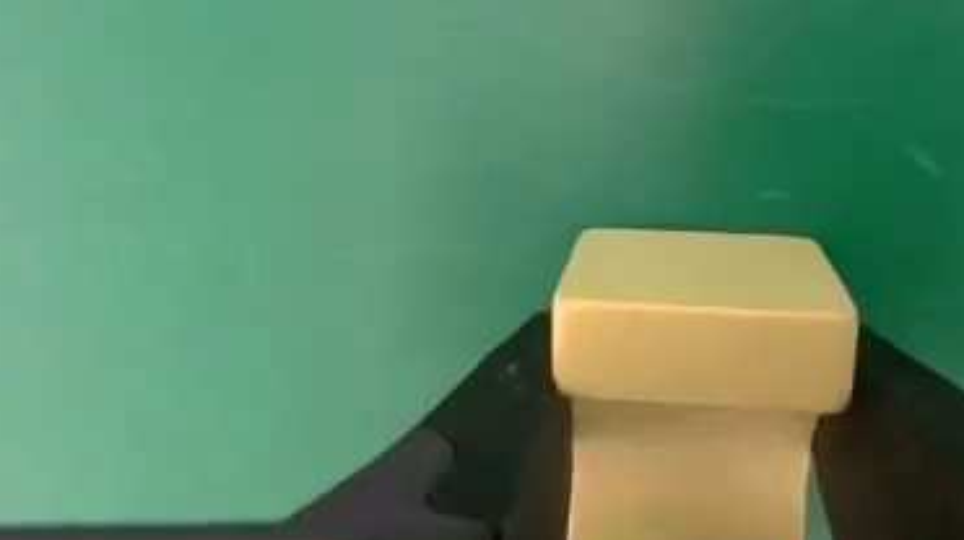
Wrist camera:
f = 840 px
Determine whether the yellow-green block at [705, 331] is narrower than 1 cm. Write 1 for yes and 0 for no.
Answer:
0
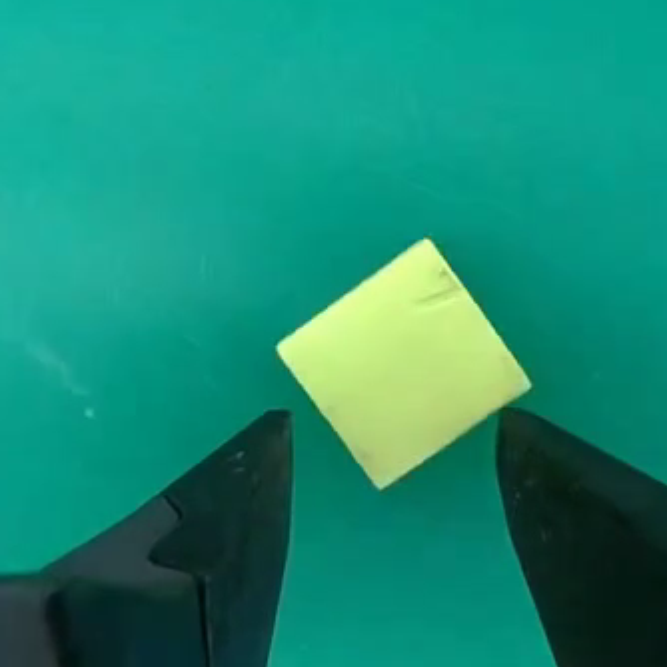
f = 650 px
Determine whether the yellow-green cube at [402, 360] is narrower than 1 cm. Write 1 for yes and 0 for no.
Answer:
0
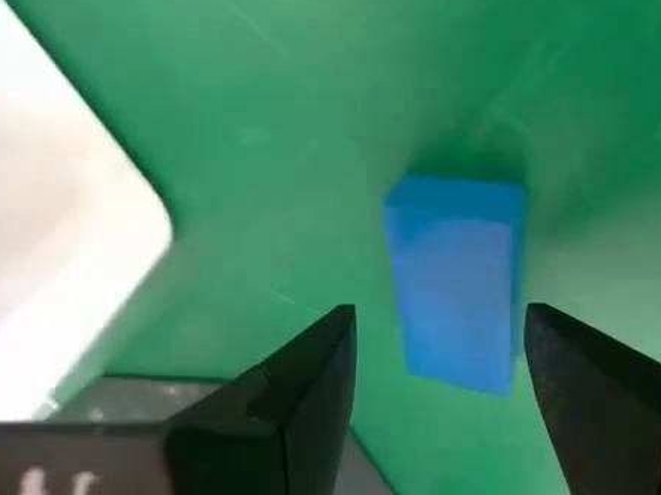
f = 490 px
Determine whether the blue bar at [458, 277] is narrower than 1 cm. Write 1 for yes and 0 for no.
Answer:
0
